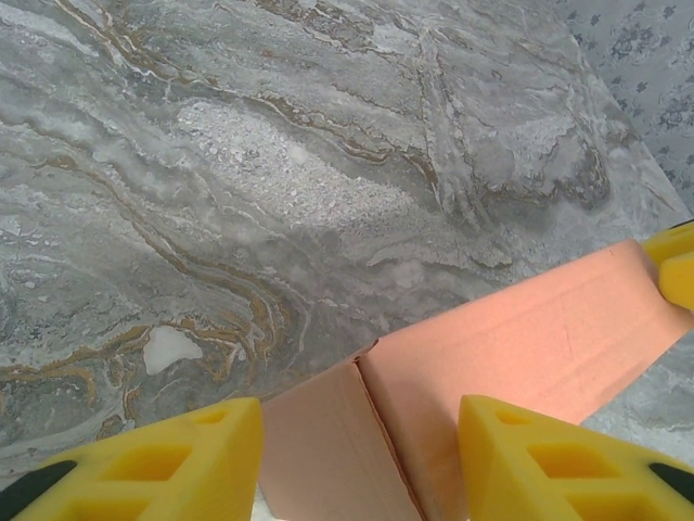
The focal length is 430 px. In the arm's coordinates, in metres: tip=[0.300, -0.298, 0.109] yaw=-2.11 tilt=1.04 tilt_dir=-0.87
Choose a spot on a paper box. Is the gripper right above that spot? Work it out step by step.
Paper box: at (362, 445)
Going straight down, the gripper lands at: (353, 422)
Error right in the image ≈ 0.005 m
Error up in the image ≈ -0.004 m
Image right, in the arm's axes = (cos(yaw), sin(yaw)) = (cos(-2.11), sin(-2.11)) = (-0.513, -0.858)
Image up, in the arm's axes = (-sin(yaw), cos(yaw)) = (0.858, -0.513)
Move = error right × image right + error up × image up = 0.005 × (-0.513, -0.858) + (-0.004) × (0.858, -0.513) = (-0.006, -0.002) m
Target = tip + move = (0.300, -0.298) + (-0.006, -0.002) = (0.294, -0.300) m
Length of the move = √((-0.006)² + (-0.002)²) = 0.006 m
Lined up (within 0.02 m)? 0.006 < 0.02, so yes
